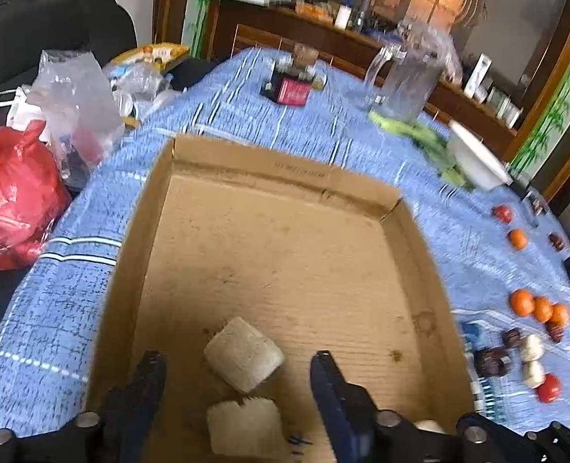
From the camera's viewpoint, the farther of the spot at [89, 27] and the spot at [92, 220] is the spot at [89, 27].
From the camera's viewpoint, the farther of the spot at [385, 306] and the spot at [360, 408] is the spot at [385, 306].
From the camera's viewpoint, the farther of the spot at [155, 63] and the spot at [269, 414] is the spot at [155, 63].
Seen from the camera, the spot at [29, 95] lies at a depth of 0.422 meters.
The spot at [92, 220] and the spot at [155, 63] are 0.948 meters apart.
